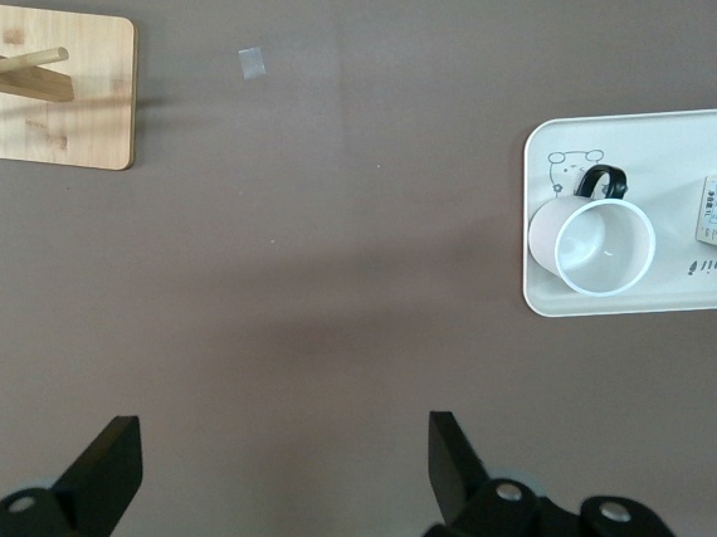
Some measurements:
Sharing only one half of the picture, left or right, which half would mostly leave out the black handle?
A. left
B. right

A

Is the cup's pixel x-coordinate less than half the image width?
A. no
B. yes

A

